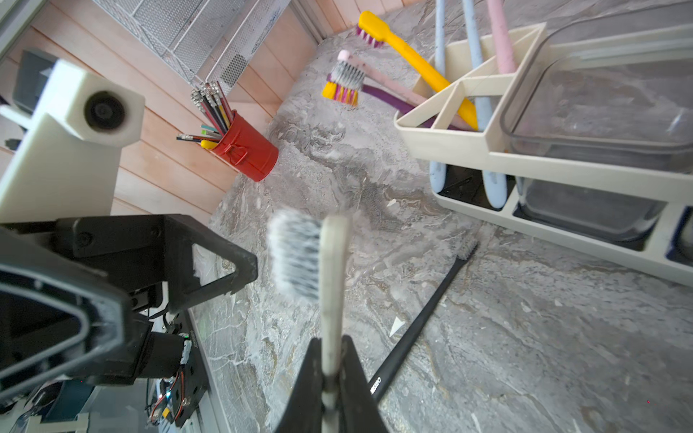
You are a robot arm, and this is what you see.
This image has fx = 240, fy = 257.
**Question:** Check whether the distance from the camera to the toothbrush holder near [449, 147] is below 32cm.
**Answer:** yes

**Question:** From the camera, how far is the spot at pixel [463, 178]? Use a full sentence.
**Answer:** From where the picture was taken, the spot at pixel [463, 178] is about 24.0cm away.

**Question:** In terms of depth, which comes first from the camera: the spot at pixel [52, 355] or the spot at pixel [323, 48]? Use a full sentence.
**Answer:** Comparing the spot at pixel [52, 355] with the spot at pixel [323, 48], the nearer to the camera is the spot at pixel [52, 355].

**Question:** Find the real distance, not the image one, between the spot at pixel [189, 226] and the toothbrush holder near [449, 147]. Use a full sentence.
**Answer:** Measured in 3D, the distance from the spot at pixel [189, 226] to the toothbrush holder near [449, 147] is 18.7cm.

**Question:** Quick one: the spot at pixel [361, 376] nearer the lens than the spot at pixel [138, 190]?
**Answer:** yes

**Question:** Which is at less depth: the spot at pixel [322, 409] or the spot at pixel [189, 226]? Use a full sentence.
**Answer:** Depth-wise, of the spot at pixel [322, 409] and the spot at pixel [189, 226], the nearer is the spot at pixel [322, 409].

